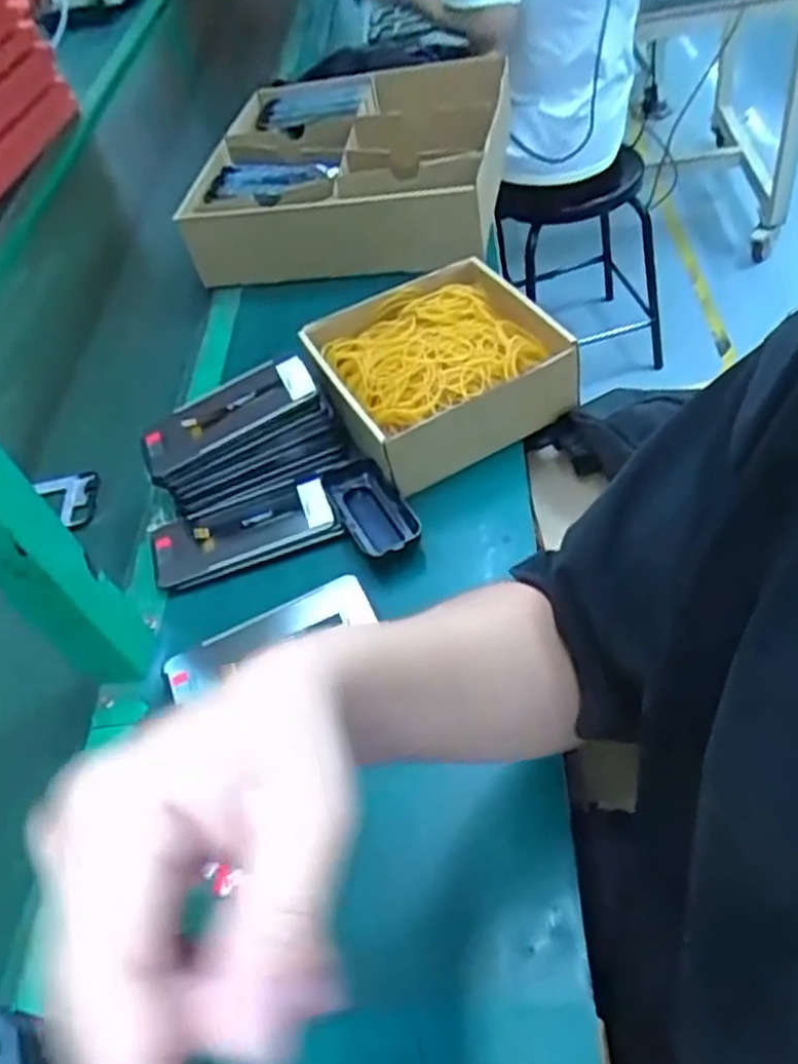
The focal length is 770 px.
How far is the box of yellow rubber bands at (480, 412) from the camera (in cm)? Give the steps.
Edges: (351, 439), (566, 330)
Physical span ≈ 22.0 cm
Span in the image = √((566 − 351)² + (439 − 330)²) = 241 px
Depth = focal length × physical span / span in the image = 770 × 22.0 / 241 = 70.3 cm
